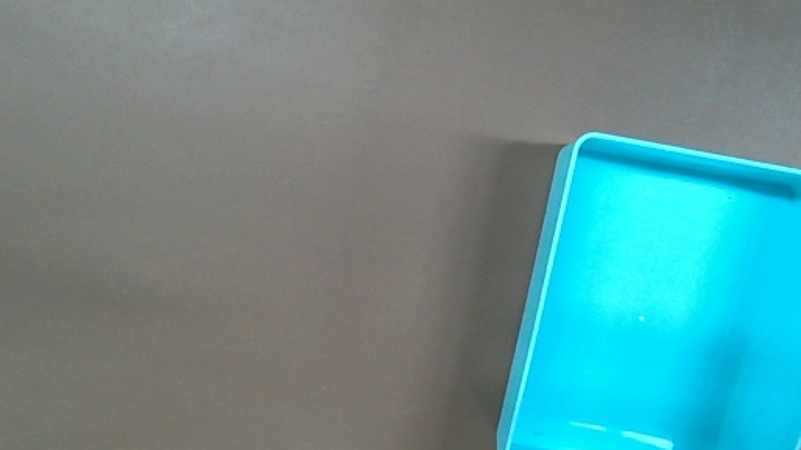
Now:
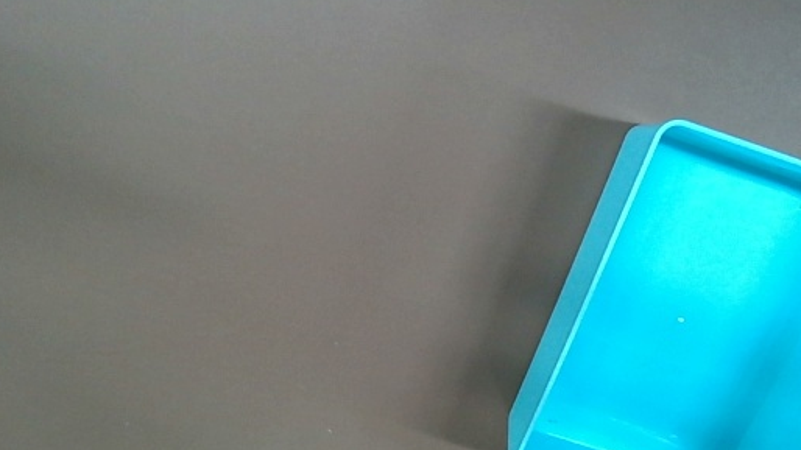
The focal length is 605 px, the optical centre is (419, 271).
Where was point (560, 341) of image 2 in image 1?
[525, 351]
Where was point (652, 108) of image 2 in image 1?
[576, 128]
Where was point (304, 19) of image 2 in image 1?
[255, 95]
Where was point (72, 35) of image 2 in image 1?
[51, 137]
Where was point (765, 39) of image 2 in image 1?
[666, 55]
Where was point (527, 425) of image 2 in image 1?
[507, 436]
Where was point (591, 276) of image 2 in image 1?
[541, 285]
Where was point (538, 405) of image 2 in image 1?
[513, 414]
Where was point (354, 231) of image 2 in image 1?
[325, 278]
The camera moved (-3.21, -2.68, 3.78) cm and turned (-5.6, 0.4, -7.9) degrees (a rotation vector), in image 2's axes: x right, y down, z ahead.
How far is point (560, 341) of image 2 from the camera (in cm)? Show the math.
Match in image 1: (525, 351)
Lens distortion: small
With the camera's turn undone = (525, 351) rotated by (5.6, -0.4, 7.9) degrees = (512, 305)
Shift in x = 512 - 560 = -48 px
Pixels from centre = 512 - 419 = 93 px
Depth = (focal length · move right - pixels from centre · move ahead) / shift = (605 · (-3.21) - 93 · 3.78) / (-48) = (-1942.05 - 351.54) / (-48) = -2293.59 / (-48) = 47.8 cm
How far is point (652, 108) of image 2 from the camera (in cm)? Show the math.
Match in image 1: (576, 128)
Lens distortion: small
With the camera's turn undone = (576, 128) rotated by (5.6, -0.4, 7.9) degrees = (598, 88)
Shift in x = 598 - 652 = -54 px
Pixels from centre = 598 - 419 = 179 px
Depth = (focal length · move right - pixels from centre · move ahead) / shift = (605 · (-3.21) - 179 · 3.78) / (-54) = (-1942.05 - 676.62) / (-54) = -2618.67 / (-54) = 48.5 cm
